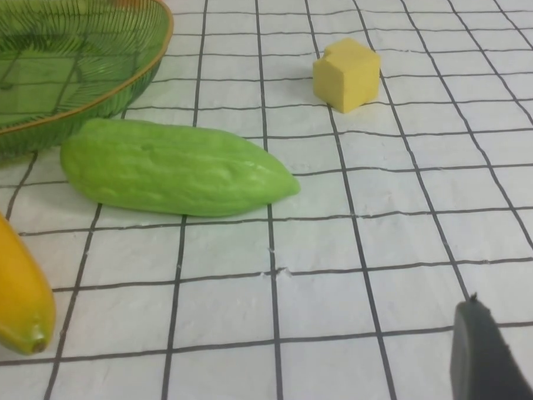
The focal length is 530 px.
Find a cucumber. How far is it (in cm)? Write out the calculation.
Position in the image: (144, 166)
Endpoints: (60, 156), (299, 184)
Size in the image = √((299 - 60)² + (184 - 156)²) = 241 px
Real size ≈ 13.1 cm
Depth = focal length · real size / size in the image = 530 · 13.1 / 241 = 28.8 cm
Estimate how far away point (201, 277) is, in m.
0.271
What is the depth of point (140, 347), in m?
0.240
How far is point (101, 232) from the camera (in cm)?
29.2
